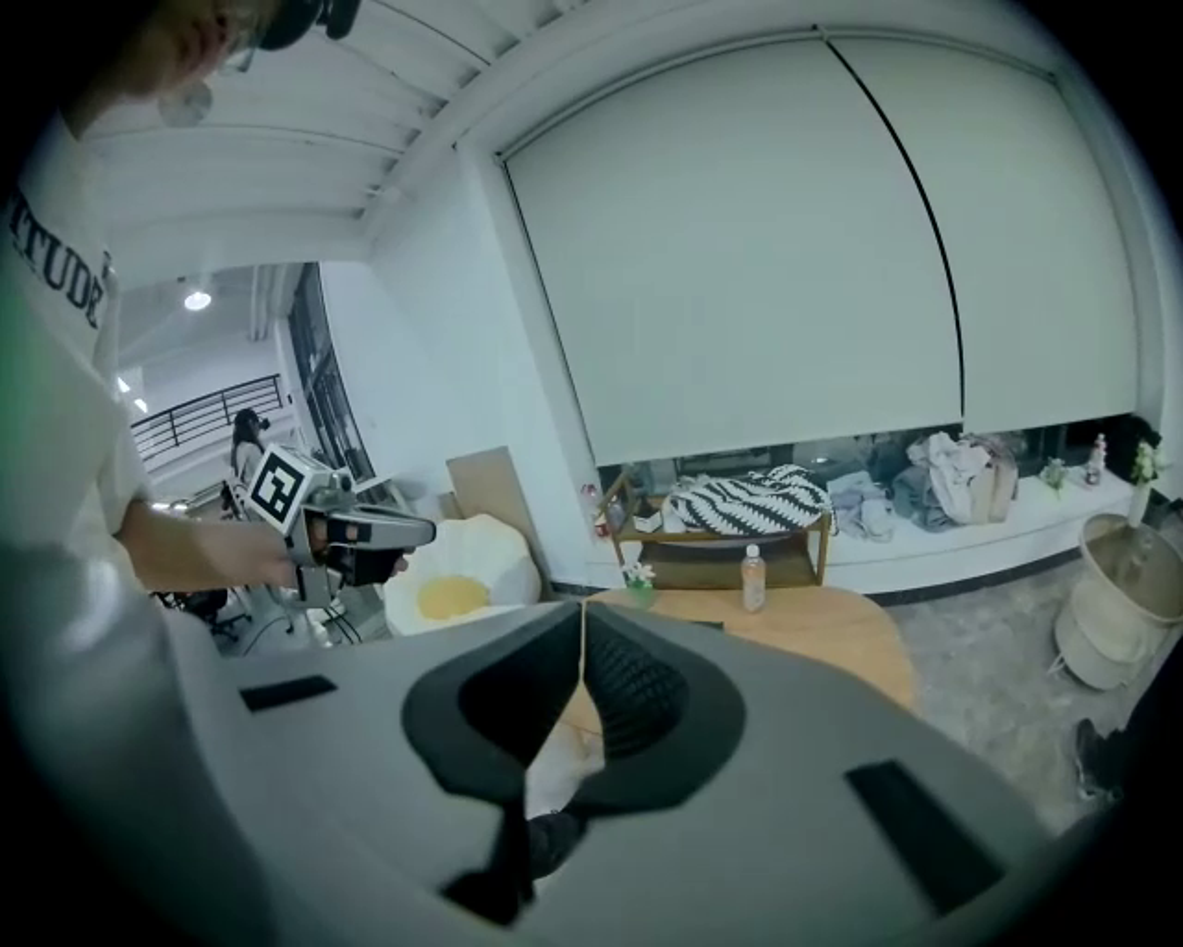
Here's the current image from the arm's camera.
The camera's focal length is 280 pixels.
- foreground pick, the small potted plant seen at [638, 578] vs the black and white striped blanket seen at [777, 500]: The black and white striped blanket
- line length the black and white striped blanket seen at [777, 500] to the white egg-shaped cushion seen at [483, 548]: 1486 millimeters
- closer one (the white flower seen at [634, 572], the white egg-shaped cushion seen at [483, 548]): The white flower
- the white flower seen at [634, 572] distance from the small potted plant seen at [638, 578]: 23 millimeters
